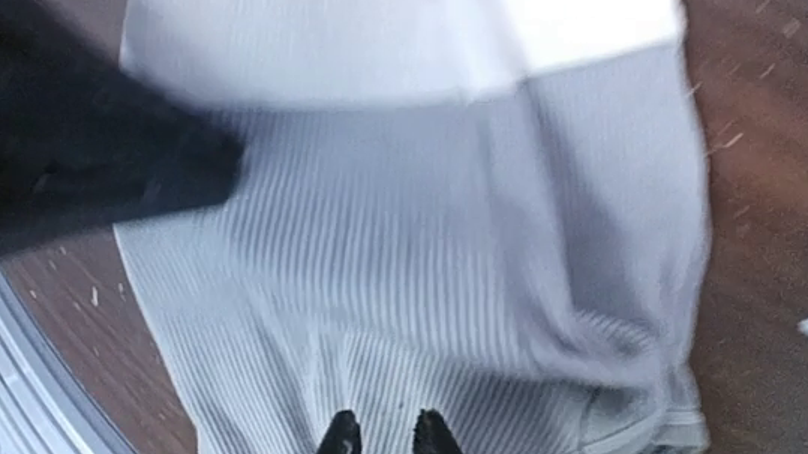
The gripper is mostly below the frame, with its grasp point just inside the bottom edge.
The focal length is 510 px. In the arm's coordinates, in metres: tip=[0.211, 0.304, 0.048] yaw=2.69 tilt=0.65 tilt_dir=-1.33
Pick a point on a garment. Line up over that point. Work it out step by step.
Garment: pixel (507, 84)
Going straight down, the gripper lands at: (427, 395)
Gap right in the image: about 0.018 m
Gap up in the image: about 0.074 m
Image right, in the arm's axes = (cos(yaw), sin(yaw)) = (cos(2.69), sin(2.69)) = (-0.900, 0.436)
Image up, in the arm's axes = (-sin(yaw), cos(yaw)) = (-0.436, -0.900)
Move = gap right * image right + gap up * image up = 0.018 * (-0.900, 0.436) + 0.074 * (-0.436, -0.900) = (-0.048, -0.059) m
Goal = tip + move = (0.211, 0.304) + (-0.048, -0.059) = (0.163, 0.245) m
Distance to move = sqrt((-0.048)^2 + (-0.059)^2) = 0.076 m
Already lined up (within 0.02 m)? 0.076 >= 0.02, so no
